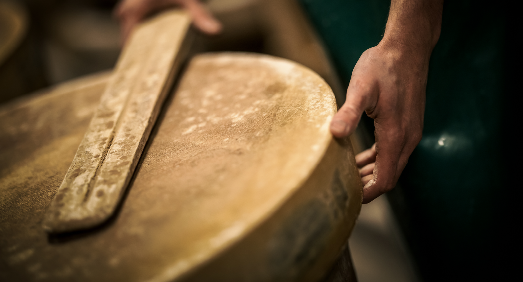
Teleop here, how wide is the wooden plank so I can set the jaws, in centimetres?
About 6.2cm.

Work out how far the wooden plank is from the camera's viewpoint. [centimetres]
About 46.5cm.

